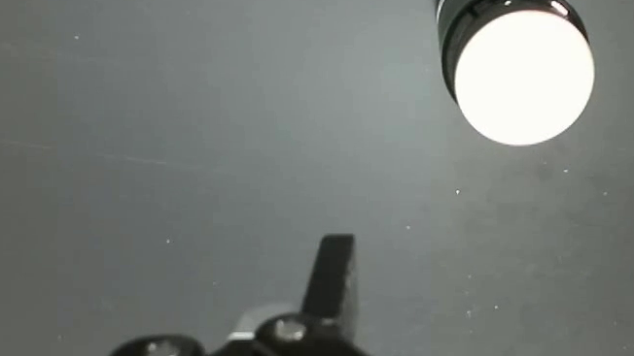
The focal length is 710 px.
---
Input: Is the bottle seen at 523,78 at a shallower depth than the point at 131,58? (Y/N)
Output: Y.
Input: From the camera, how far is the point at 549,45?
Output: In this image, the depth of the point at 549,45 is roughly 10.5 in.
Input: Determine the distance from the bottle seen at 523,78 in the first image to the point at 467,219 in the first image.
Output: Measured point to point, the bottle seen at 523,78 in the first image and the point at 467,219 in the first image are 6.8 in apart.
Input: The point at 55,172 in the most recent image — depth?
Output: The camera's distance to the point at 55,172 in the most recent image comes out to 17.9 in.
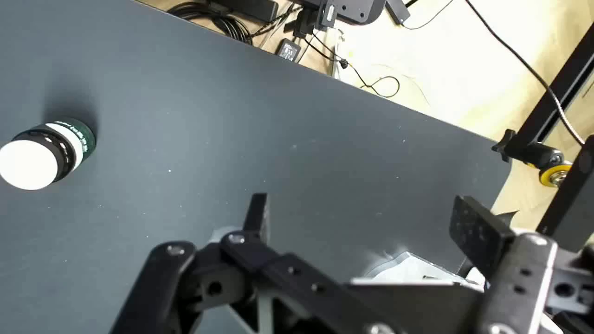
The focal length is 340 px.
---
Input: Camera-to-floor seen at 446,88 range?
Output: The picture puts the floor seen at 446,88 at a depth of 51.5 in.
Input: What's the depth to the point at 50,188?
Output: From the lens, the point at 50,188 is about 18.8 in away.
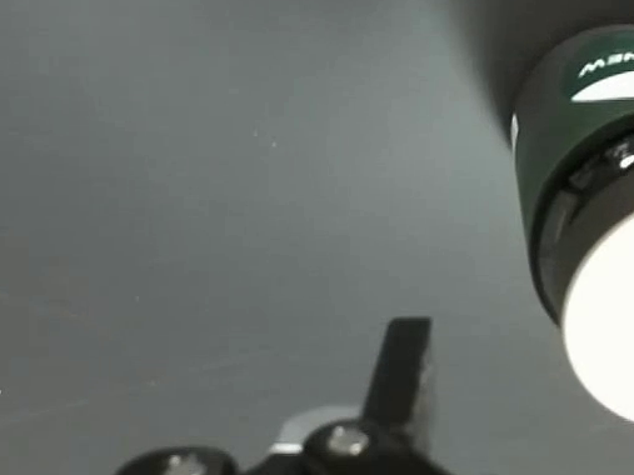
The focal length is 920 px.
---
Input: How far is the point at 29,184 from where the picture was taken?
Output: In camera coordinates, the point at 29,184 has a depth of 12.2 in.
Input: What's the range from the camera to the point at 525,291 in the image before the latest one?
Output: The range from the camera to the point at 525,291 in the image before the latest one is 3.3 in.
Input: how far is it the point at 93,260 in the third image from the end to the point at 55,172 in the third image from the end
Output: The vector from the point at 93,260 in the third image from the end to the point at 55,172 in the third image from the end has a length of 2.5 in.
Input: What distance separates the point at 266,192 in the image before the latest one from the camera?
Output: Looking through the camera, the point at 266,192 in the image before the latest one is about 22.1 in away.
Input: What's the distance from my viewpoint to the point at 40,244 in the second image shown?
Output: The picture puts the point at 40,244 in the second image shown at a depth of 19.6 in.
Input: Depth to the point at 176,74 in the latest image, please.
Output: The camera is separated from the point at 176,74 in the latest image by 11.3 in.
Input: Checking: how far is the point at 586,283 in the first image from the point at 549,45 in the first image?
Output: distance from the point at 586,283 in the first image to the point at 549,45 in the first image is roughly 9.0 in
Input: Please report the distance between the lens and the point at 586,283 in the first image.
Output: Along the camera's viewing axis, the point at 586,283 in the first image is 17.4 in out.
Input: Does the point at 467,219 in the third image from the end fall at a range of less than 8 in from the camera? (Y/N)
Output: N.
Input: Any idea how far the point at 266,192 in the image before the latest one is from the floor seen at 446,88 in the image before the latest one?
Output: The distance separating the point at 266,192 in the image before the latest one and the floor seen at 446,88 in the image before the latest one is roughly 40.6 in.
